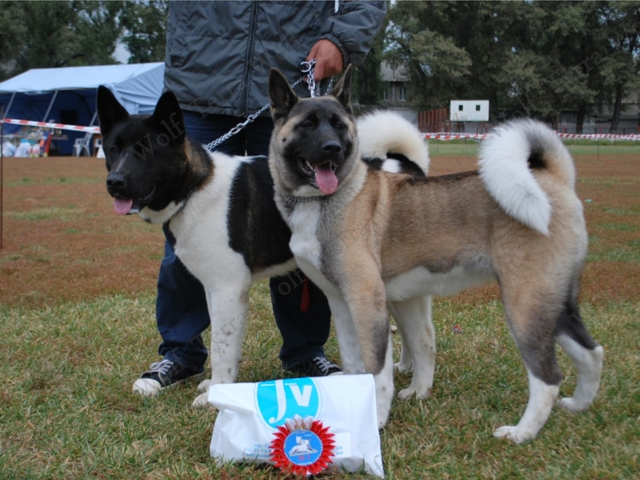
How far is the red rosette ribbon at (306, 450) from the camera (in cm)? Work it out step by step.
Edge pixels: (269, 446), (335, 446)
True size ≈ 24.1 cm
Size in the image = 335 - 269 = 66 px
Focal length ≈ 630 px
Distance = focal length · true size / size in the image = 630 · 24.1 / 66 = 230.0 cm
